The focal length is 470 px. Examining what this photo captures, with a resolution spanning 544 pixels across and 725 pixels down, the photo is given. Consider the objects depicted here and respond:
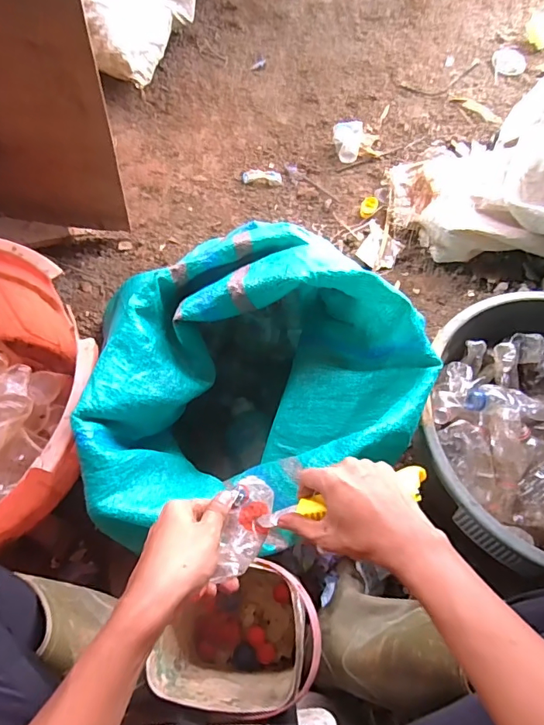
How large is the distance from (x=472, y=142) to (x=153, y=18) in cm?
90.0

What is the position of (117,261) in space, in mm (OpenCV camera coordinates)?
(-359, -235, 1103)

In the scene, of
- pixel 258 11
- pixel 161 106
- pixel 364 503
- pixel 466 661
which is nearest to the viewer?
pixel 466 661

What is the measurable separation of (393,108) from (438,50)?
0.29 m

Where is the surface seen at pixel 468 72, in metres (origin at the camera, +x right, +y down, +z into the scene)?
(0.578, -0.854, 1.395)

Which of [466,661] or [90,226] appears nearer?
[466,661]

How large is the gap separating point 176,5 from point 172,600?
61.43 inches

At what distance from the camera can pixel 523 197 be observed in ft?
3.23

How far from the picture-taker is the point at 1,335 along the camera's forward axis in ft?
3.12

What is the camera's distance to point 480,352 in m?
0.79

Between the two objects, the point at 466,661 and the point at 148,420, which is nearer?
the point at 466,661

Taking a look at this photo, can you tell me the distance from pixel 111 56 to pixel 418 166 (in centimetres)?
83.8

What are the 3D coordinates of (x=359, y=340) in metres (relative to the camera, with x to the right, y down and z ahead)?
(0.131, -0.033, 0.710)

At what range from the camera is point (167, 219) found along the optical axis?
1161mm

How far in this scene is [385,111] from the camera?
1333 millimetres

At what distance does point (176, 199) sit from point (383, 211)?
0.51 metres

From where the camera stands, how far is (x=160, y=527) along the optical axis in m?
0.39

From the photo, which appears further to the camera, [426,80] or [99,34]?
[426,80]

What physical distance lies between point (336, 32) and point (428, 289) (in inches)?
36.19

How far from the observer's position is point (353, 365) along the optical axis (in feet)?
2.31

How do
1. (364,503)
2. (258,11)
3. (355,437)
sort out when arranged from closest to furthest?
(364,503), (355,437), (258,11)

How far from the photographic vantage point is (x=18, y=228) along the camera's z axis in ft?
3.63

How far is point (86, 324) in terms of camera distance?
1016 millimetres
